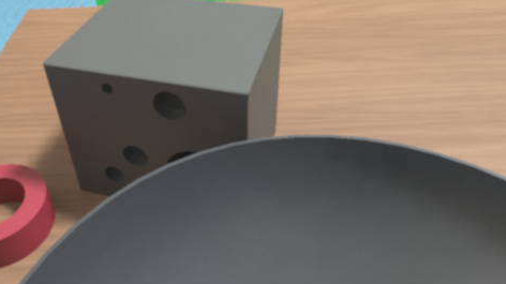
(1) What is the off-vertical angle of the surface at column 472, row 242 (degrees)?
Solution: 36
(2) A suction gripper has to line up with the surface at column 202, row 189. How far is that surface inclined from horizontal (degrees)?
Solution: 64
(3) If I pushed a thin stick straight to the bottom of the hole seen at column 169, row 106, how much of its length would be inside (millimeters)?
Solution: 8
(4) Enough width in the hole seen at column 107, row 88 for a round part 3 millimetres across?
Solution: yes
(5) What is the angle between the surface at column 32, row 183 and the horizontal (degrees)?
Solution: 0
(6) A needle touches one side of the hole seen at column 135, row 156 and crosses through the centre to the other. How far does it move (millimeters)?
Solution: 13
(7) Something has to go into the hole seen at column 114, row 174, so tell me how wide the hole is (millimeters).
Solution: 11
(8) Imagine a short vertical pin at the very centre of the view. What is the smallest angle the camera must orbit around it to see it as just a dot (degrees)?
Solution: 48
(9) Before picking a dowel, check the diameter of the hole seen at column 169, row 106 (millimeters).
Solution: 15
